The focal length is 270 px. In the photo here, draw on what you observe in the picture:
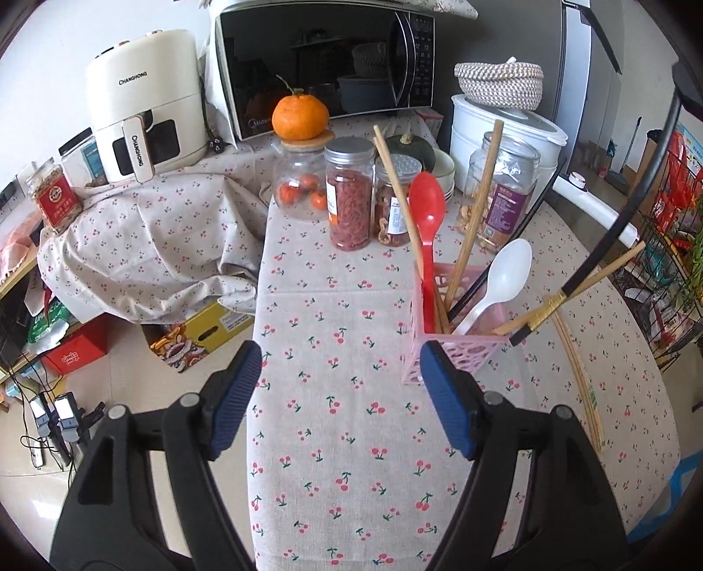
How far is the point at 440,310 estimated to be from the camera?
0.221m

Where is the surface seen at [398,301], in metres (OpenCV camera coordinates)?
(0.070, 0.030, 0.316)

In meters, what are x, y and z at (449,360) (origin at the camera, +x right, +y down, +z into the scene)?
(0.044, 0.034, 0.098)

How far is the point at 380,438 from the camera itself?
0.698 ft

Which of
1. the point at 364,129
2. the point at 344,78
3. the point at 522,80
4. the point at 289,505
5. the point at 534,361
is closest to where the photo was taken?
the point at 289,505

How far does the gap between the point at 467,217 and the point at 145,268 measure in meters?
0.582

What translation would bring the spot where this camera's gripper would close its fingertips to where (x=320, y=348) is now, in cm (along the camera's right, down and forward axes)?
(-2.0, 4.2, 14.8)

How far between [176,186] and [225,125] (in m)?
0.147

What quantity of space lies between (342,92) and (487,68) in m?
0.272

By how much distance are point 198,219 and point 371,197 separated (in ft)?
1.046

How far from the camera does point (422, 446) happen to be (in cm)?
20.3

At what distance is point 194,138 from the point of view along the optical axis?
0.410m

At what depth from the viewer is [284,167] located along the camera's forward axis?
1.256 feet

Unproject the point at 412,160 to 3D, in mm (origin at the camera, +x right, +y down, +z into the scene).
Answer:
(94, -150, 318)

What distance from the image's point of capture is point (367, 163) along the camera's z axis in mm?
287

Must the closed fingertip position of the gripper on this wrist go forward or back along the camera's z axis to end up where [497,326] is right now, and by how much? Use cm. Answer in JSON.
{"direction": "forward", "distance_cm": 5.2}

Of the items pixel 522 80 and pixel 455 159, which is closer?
pixel 522 80

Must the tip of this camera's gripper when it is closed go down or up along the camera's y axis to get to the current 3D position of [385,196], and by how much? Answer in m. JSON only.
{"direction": "up", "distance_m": 0.134}

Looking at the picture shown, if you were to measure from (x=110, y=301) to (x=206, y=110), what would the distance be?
0.434 metres

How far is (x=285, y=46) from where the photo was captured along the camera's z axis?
31.6cm

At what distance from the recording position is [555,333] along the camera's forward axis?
0.264m

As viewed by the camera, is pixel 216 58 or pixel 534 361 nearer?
pixel 534 361

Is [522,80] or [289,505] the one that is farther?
[522,80]

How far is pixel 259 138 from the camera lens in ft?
1.473

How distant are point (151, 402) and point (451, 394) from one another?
28.92 inches

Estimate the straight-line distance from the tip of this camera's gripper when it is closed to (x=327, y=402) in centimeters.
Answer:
14.1

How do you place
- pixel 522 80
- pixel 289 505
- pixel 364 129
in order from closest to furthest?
1. pixel 289 505
2. pixel 522 80
3. pixel 364 129
